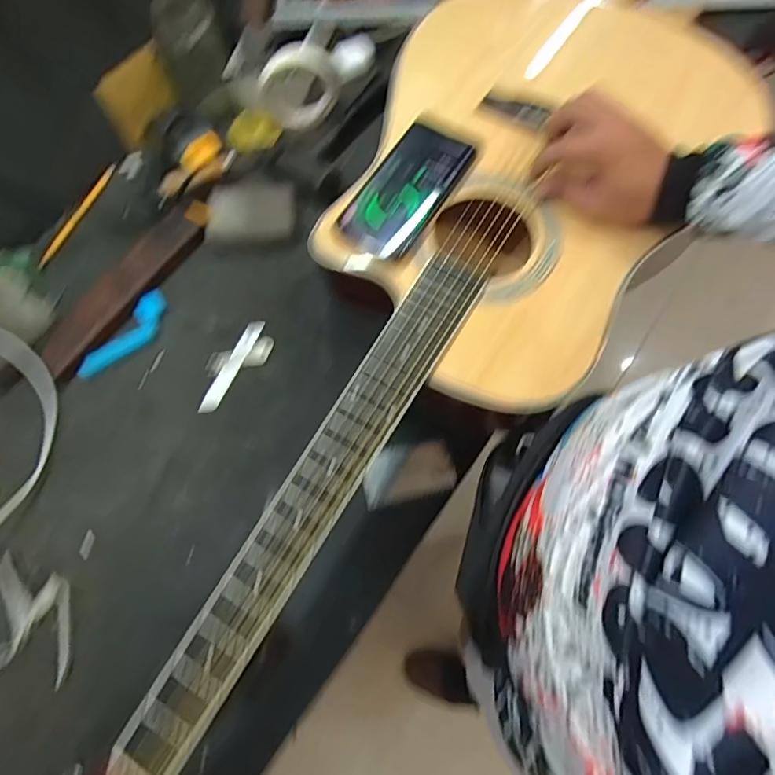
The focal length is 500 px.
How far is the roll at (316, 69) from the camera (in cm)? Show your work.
Edges: (299, 42), (299, 132)
Real size across the line of sight ≈ 11.3 cm
Apparent size = 132 − 42 = 90 px
Distance from the camera = focal length × real size / apparent size = 500 × 11.3 / 90 = 62.8 cm
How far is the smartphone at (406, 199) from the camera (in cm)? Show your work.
Edges: (450, 135), (362, 252)
Real size across the line of sight ≈ 14.2 cm
Apparent size = √((450 − 362)² + (252 − 135)²) = 146 px
Distance from the camera = focal length × real size / apparent size = 500 × 14.2 / 146 = 48.6 cm
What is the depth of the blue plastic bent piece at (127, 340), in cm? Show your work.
Edges: (162, 291), (81, 378)
Real size across the line of sight ≈ 13.3 cm
Apparent size = √((162 − 81)² + (378 − 291)²) = 119 px
Distance from the camera = focal length × real size / apparent size = 500 × 13.3 / 119 = 55.9 cm
